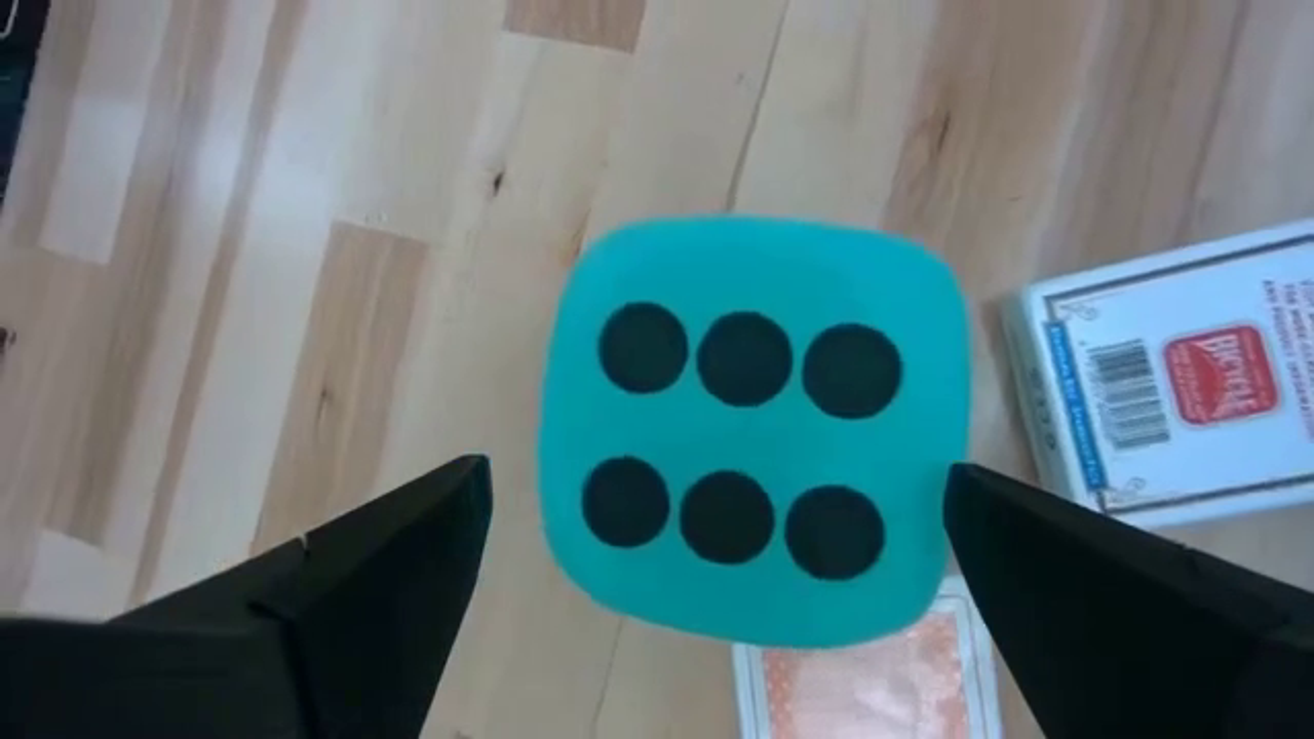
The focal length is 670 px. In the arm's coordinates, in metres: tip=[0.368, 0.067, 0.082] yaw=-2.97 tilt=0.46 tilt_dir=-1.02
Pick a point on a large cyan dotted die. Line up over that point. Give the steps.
Large cyan dotted die: at (754, 438)
Spot straight below the gripper: (724, 482)
Offset right in the picture ≈ 0.005 m
Offset up in the picture ≈ 0.008 m
Picture right, in the arm's axes = (cos(yaw), sin(yaw)) = (cos(-2.97), sin(-2.97)) = (-0.985, -0.171)
Picture up, in the arm's axes = (-sin(yaw), cos(yaw)) = (0.171, -0.985)
Move = offset right × picture right + offset up × picture up = 0.005 × (-0.985, -0.171) + 0.008 × (0.171, -0.985) = (-0.004, -0.009) m
Goal = tip + move = (0.368, 0.067) + (-0.004, -0.009) = (0.364, 0.058) m
Length of the move = √((-0.004)² + (-0.009)²) = 0.010 m
Lined up already (within 0.02 m)? 0.010 < 0.02, so yes
